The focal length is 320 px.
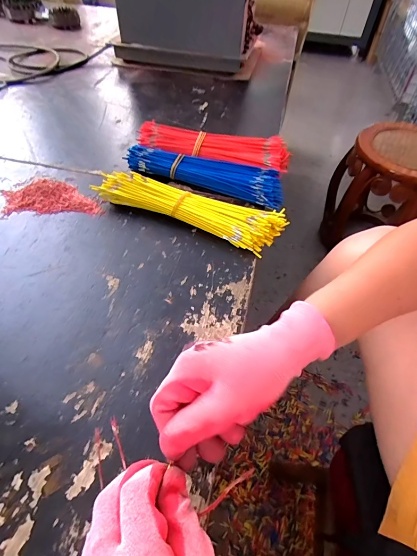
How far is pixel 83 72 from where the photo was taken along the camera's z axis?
30.92 inches

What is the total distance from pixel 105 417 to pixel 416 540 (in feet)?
1.064

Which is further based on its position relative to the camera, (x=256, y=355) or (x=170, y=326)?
(x=170, y=326)

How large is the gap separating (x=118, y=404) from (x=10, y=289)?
0.198 m

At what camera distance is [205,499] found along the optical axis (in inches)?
9.95

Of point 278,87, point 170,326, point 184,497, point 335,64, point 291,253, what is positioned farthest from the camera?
point 335,64

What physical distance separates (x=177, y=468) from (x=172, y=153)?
438mm

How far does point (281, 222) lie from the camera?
17.25 inches

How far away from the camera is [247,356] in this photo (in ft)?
0.730

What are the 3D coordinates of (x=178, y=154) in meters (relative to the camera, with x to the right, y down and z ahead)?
(-0.047, -0.197, 0.510)

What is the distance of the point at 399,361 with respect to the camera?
0.392m

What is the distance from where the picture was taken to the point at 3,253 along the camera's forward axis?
0.411 metres

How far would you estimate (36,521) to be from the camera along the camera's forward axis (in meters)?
0.246

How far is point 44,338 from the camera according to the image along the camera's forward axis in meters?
0.341

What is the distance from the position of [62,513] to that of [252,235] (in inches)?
13.24

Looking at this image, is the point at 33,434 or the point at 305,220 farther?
the point at 305,220

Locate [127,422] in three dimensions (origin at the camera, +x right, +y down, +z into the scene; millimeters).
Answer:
(-73, 131, 288)

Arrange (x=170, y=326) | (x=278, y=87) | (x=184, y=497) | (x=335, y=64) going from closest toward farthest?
(x=184, y=497)
(x=170, y=326)
(x=278, y=87)
(x=335, y=64)

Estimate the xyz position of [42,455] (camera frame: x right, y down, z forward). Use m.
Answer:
(-0.142, 0.152, 0.273)

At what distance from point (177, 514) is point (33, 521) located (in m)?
0.133

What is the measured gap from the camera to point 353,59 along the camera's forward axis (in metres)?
2.250

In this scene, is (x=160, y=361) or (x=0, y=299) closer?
(x=160, y=361)

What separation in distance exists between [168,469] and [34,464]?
133 millimetres
